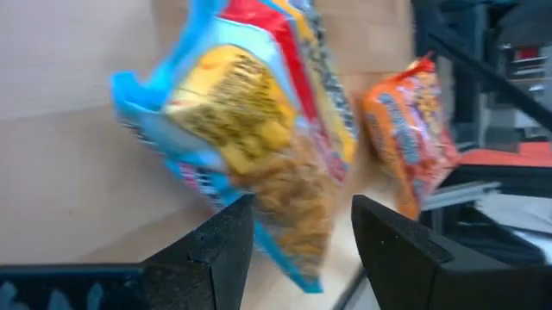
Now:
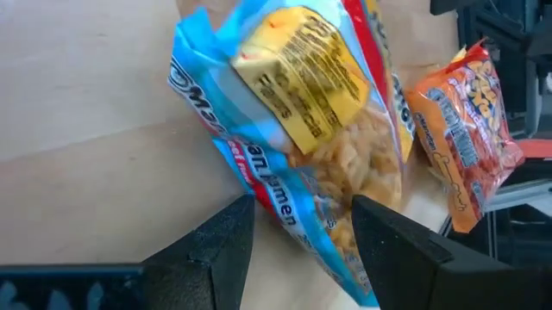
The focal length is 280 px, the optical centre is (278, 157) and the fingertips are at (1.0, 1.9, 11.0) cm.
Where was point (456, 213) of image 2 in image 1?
[402, 207]
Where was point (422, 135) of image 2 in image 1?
[373, 134]
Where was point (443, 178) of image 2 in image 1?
[391, 174]
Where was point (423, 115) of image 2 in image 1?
[375, 117]
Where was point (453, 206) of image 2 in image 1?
[399, 200]
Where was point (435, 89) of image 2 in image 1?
[386, 94]
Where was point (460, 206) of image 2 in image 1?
[404, 200]
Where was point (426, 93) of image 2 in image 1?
[378, 97]
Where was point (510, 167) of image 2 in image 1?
[448, 167]
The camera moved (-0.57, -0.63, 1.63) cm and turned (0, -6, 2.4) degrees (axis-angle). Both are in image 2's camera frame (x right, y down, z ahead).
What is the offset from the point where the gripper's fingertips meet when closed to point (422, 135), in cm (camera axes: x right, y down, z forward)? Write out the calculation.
Match in image 1: (373, 134)
Lens distortion: small
Corrected for the turn = (373, 134) rotated by (0, 6, -2.4) degrees = (406, 128)
Parallax in x = 406 - 422 = -16 px
Pixels from centre = 406 - 278 = 128 px
Depth = (focal length * move right - pixels from centre * move ahead) / parallax = (280 * (-0.57) - 128 * 1.63) / (-16) = (-159.6 - 208.64) / (-16) = -368.24 / (-16) = 23.0 cm
Right of the camera = (x - centre x) * depth / focal length = (422 - 278) * 23.0 / 280 = 11.8 cm
Down from the camera = (y - centre y) * depth / focal length = (135 - 157) * 23.0 / 280 = -1.8 cm
Offset = (right, down, depth) - fingertips = (11.8, -1.8, 23.0) - (1.0, 1.9, 11.0) = (10.8, -3.7, 12.0) cm
Is that point where the fingertips would close? no
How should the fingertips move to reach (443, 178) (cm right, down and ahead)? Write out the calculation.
Match in image 1: (391, 174)
Lens distortion: small
Corrected for the turn = (391, 174) rotated by (0, 6, -2.4) degrees = (427, 169)
Parallax in x = 427 - 443 = -16 px
Pixels from centre = 427 - 278 = 149 px
Depth = (focal length * move right - pixels from centre * move ahead) / parallax = (280 * (-0.57) - 149 * 1.63) / (-16) = (-159.6 - 242.87) / (-16) = -402.47 / (-16) = 25.2 cm
Right of the camera ≈ 15.0 cm
Down from the camera ≈ 1.9 cm
Offset = (right, down, depth) - fingertips = (15.0, 1.9, 25.2) - (1.0, 1.9, 11.0) = (14.0, 0.0, 14.2) cm
Is that point where the fingertips would close? no
